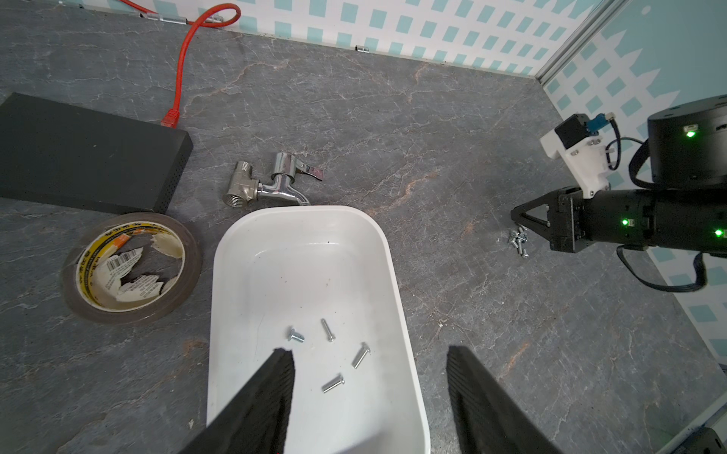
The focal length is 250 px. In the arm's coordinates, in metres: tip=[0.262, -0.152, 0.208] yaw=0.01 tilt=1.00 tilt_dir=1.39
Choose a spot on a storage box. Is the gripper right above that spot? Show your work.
Storage box: at (244, 267)
Spot straight below the gripper: (311, 367)
Gap right in the image: about -0.080 m
Gap up in the image: about 0.087 m
Image right, in the arm's axes = (cos(yaw), sin(yaw)) = (cos(0.01), sin(0.01)) = (1.000, 0.010)
Image up, in the arm's axes = (-sin(yaw), cos(yaw)) = (-0.010, 1.000)
Move = gap right * image right + gap up * image up = -0.080 * (1.000, 0.010) + 0.087 * (-0.010, 1.000) = (-0.081, 0.086) m
Target = tip + move = (0.262, -0.152) + (-0.081, 0.086) = (0.181, -0.066) m
Length of the move = sqrt((-0.081)^2 + 0.086^2) = 0.118 m
Lined up (within 0.02 m)? 0.118 >= 0.02, so no
